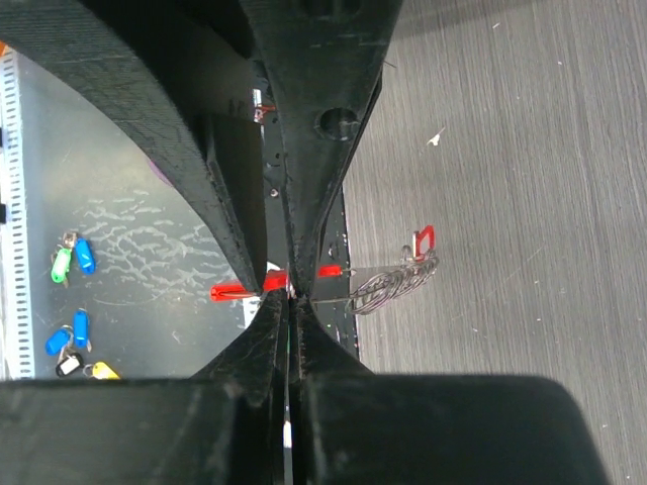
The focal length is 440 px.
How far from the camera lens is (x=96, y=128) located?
56.6 cm

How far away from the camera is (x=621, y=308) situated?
395mm

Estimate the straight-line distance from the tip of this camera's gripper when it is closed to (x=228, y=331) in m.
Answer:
0.374

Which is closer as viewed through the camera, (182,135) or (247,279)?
(182,135)

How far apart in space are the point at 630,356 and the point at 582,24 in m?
0.300

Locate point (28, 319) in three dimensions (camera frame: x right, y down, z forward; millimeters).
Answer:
(-418, 110, 591)

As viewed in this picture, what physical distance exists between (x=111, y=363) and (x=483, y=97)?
534 mm

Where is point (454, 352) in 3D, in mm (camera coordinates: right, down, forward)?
(127, 107, 433)

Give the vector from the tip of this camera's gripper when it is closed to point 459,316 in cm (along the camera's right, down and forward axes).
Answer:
(14.4, 5.3, 28.5)

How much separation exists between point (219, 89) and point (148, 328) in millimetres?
488

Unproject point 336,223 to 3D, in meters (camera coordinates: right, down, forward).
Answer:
(0.013, -0.020, 0.472)

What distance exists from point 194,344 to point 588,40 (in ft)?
1.669

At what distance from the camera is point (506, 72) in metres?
0.428

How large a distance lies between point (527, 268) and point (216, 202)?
377 mm

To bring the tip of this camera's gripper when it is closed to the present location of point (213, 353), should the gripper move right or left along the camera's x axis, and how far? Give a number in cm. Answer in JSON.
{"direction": "left", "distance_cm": 11.7}

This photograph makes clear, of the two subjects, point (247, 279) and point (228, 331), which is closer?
point (247, 279)

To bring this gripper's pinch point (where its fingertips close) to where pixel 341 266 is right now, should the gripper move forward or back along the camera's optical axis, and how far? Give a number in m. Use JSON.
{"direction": "forward", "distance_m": 0.319}

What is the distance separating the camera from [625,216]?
0.397 meters

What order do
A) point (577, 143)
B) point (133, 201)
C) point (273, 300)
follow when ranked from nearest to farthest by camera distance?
point (273, 300) < point (577, 143) < point (133, 201)

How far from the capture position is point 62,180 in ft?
1.905

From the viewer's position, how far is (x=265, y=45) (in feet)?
0.223

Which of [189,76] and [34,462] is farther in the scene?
[189,76]

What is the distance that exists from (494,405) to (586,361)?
17.34 inches

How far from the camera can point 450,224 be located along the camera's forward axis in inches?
17.27

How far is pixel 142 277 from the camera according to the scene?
537 mm

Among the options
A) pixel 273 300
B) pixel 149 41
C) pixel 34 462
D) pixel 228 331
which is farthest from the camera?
pixel 228 331

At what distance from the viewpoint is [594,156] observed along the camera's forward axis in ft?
1.329
